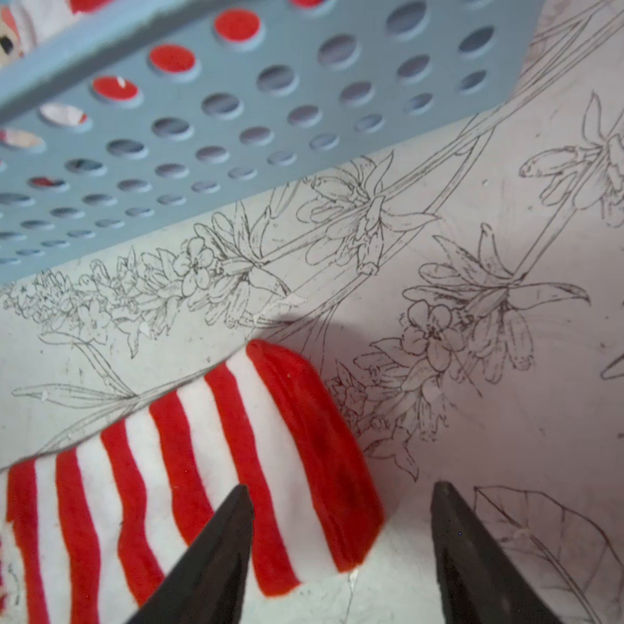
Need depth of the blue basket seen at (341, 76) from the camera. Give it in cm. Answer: 8.2
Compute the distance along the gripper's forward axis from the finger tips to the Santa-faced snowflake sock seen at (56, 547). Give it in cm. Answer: 3.0
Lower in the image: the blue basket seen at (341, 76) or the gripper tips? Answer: the gripper tips
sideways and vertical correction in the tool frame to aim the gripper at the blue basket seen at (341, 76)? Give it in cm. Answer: left 0.1 and up 9.6
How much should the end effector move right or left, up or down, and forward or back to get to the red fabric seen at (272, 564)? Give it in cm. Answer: left 2.5, down 4.1 and forward 0.9
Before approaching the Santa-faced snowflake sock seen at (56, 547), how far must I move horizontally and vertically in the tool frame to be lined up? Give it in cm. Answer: left 12.5 and down 6.9
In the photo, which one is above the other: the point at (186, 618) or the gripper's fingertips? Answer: the gripper's fingertips
